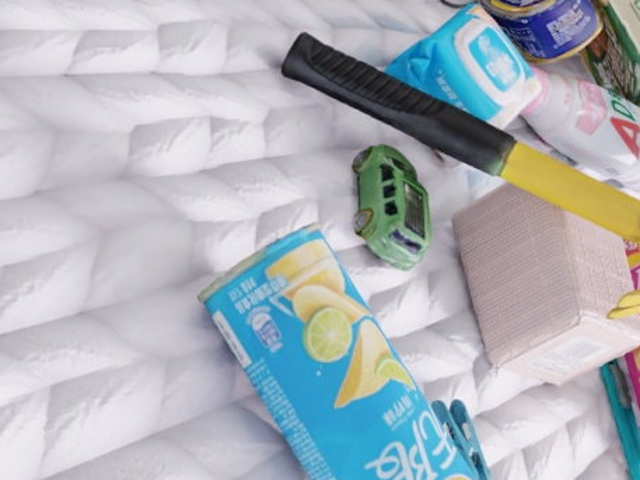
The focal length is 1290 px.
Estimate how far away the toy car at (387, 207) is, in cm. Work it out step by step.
Edges: (390, 146), (395, 268)
Real size ≈ 7.6 cm
Size in the image = √((395 − 390)² + (268 − 146)²) = 122 px
Depth = focal length × real size ÷ size in the image = 1290 × 7.6 ÷ 122 = 80.4 cm
